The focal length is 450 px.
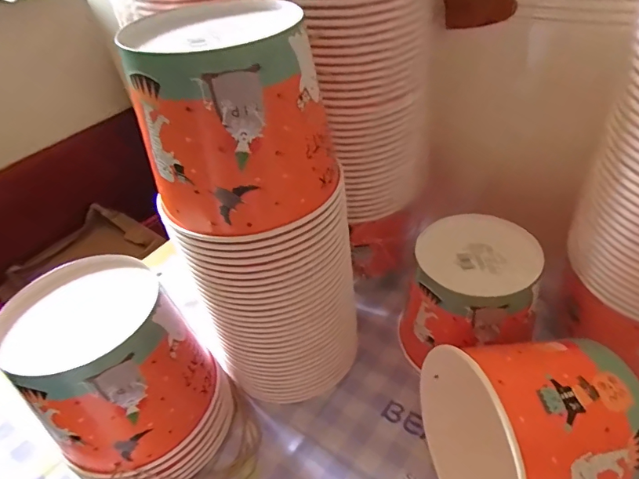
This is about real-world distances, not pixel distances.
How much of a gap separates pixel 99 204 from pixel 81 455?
0.777 metres

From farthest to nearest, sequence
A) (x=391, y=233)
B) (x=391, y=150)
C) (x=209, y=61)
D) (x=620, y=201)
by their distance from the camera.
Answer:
1. (x=391, y=233)
2. (x=391, y=150)
3. (x=620, y=201)
4. (x=209, y=61)

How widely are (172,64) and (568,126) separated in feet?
1.806

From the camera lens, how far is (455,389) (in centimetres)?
42.3

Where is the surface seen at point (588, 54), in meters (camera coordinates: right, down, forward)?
(0.343, -0.235, 0.565)

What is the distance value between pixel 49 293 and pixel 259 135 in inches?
9.85

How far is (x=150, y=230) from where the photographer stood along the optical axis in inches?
45.47

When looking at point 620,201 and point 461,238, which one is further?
point 461,238

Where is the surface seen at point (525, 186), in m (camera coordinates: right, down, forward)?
(0.314, -0.081, 0.673)

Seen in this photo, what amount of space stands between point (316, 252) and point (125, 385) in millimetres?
203

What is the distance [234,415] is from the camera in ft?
1.651

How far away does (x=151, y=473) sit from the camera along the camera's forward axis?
424 millimetres

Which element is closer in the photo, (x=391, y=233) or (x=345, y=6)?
(x=345, y=6)

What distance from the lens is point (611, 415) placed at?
319 mm

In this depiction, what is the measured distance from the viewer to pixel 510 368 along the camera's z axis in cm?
34.0

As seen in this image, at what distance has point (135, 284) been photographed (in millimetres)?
433

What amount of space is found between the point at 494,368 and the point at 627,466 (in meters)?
0.120

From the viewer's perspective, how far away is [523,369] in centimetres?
33.8

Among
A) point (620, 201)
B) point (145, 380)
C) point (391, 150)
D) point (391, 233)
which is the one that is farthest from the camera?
point (391, 233)

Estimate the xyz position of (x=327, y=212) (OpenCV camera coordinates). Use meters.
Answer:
(0.009, -0.026, 0.442)

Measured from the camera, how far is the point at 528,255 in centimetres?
46.2

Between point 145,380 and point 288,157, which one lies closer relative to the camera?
point 288,157

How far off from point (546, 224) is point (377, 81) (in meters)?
0.409
